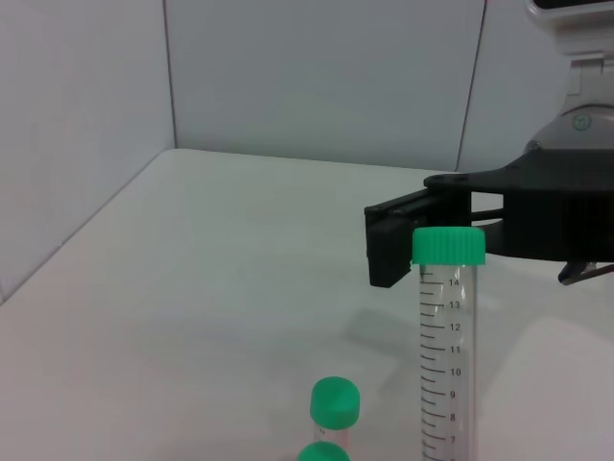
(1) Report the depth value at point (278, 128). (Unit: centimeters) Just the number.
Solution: 76.9
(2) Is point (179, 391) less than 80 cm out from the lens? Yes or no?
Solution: Yes.
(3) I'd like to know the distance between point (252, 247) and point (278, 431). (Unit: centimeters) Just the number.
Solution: 22.9
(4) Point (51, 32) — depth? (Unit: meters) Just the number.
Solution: 0.492
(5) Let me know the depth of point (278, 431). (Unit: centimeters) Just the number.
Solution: 37.7
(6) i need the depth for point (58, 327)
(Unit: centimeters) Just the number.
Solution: 45.6
